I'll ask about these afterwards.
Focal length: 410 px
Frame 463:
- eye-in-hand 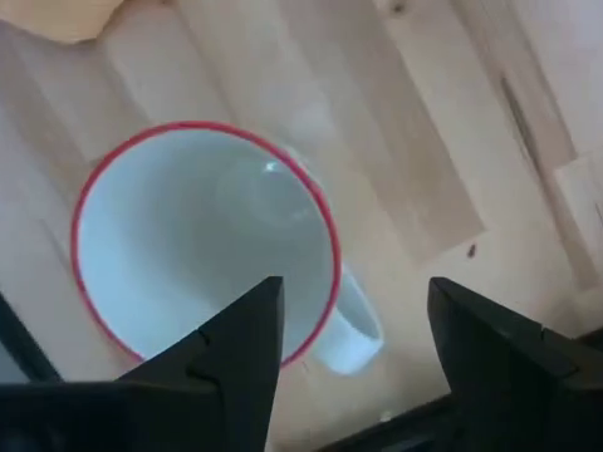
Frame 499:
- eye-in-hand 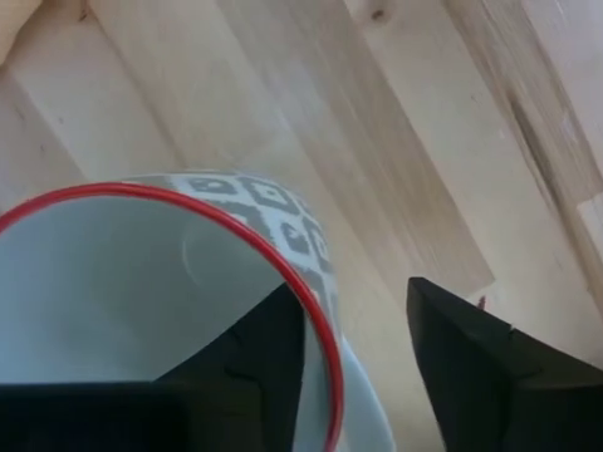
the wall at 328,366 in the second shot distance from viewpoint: 0.089 m.
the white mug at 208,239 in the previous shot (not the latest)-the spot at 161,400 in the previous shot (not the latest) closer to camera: The spot at 161,400 in the previous shot (not the latest).
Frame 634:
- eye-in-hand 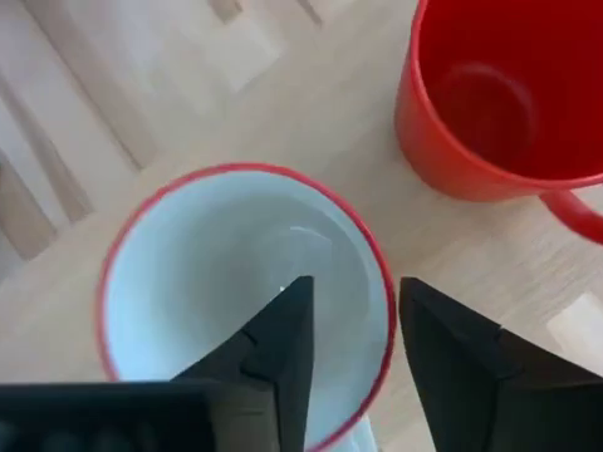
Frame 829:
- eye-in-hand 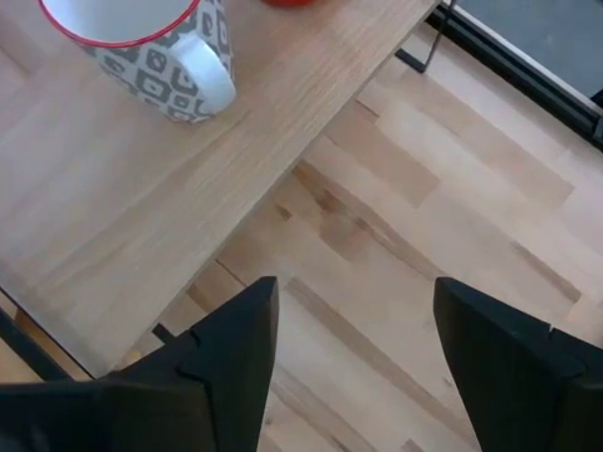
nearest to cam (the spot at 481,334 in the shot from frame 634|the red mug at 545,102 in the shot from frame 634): The spot at 481,334 in the shot from frame 634.
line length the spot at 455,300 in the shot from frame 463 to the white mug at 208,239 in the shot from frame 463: 0.146 m.
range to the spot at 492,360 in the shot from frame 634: 0.062 m.
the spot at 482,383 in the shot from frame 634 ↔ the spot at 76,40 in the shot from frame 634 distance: 0.446 m.
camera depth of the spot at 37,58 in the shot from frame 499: 0.174 m.
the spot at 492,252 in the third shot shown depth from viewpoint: 0.205 m.
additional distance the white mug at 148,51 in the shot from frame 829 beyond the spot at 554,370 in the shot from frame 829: 0.144 m.
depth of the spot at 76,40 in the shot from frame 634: 0.388 m.
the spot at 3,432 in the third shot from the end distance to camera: 0.036 m.
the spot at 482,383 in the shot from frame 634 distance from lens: 0.063 m.
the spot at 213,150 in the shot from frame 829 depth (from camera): 0.294 m.
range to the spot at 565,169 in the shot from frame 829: 0.418 m.
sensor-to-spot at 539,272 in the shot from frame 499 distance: 0.173 m.
